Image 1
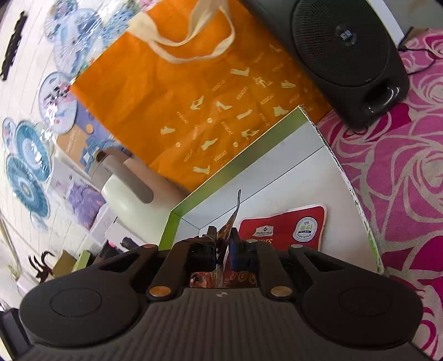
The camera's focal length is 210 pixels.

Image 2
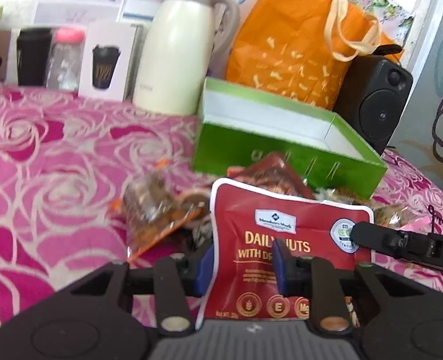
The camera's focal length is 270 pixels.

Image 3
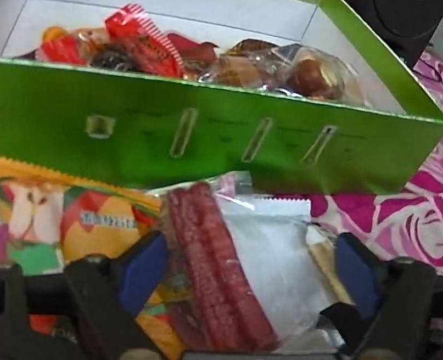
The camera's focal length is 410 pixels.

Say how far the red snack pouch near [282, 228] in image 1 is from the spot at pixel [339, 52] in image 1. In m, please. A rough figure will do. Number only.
0.20

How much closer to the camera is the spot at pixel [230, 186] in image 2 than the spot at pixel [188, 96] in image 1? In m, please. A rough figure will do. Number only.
0.11

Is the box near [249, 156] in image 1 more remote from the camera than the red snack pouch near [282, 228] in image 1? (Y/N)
Y

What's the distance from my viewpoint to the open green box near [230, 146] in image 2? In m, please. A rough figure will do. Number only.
0.33

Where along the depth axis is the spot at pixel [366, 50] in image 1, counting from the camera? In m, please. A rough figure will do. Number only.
0.15

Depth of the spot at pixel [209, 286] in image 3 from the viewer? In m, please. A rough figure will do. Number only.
0.14

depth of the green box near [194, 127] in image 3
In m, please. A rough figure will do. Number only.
0.18

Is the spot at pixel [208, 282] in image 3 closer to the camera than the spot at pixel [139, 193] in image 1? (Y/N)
Y

